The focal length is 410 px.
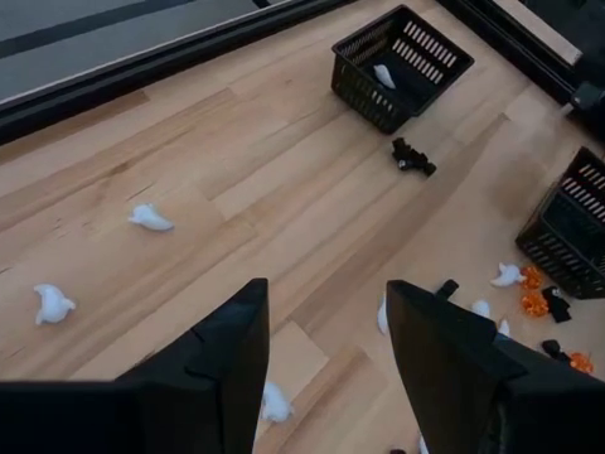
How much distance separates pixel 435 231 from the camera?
40.7 cm

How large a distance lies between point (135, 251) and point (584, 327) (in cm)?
42.8

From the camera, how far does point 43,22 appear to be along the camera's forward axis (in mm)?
1478

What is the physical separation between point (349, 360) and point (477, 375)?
0.266 m

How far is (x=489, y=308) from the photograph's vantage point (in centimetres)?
38.2

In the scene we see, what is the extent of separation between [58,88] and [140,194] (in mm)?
115

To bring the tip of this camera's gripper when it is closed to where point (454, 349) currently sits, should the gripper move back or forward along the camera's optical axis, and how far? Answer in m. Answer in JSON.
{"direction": "back", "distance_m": 0.038}

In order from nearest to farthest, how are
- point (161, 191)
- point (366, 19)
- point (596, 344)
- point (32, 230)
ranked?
point (32, 230)
point (161, 191)
point (596, 344)
point (366, 19)

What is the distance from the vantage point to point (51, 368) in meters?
0.256

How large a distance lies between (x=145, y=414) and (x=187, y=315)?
275 mm

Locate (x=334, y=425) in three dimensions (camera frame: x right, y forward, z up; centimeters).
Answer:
(2.3, 29.1, -14.3)

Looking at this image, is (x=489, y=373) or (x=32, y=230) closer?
(x=489, y=373)

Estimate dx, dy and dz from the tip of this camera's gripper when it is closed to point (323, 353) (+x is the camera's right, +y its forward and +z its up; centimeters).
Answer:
(0.7, 20.4, -7.8)

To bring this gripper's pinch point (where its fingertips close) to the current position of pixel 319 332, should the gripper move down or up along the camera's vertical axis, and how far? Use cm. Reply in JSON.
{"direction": "down", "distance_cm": 6.3}

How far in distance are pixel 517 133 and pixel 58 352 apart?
0.553m

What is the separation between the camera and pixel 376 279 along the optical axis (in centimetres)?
36.0

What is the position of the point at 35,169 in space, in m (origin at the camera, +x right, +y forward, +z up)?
(-0.208, 0.314, 0.045)

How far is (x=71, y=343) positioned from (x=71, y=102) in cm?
20.0

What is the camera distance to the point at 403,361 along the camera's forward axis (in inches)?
3.72

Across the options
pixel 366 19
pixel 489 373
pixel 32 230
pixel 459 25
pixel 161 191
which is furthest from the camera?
pixel 459 25

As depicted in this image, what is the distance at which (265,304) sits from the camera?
9.7 centimetres

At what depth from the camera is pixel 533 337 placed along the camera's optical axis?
0.381 meters

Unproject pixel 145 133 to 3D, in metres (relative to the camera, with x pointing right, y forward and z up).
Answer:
(-0.139, 0.360, 0.083)

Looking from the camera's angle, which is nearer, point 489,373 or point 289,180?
point 489,373

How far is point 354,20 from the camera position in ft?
1.767

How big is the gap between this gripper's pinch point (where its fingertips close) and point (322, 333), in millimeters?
221

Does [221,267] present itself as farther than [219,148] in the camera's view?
No
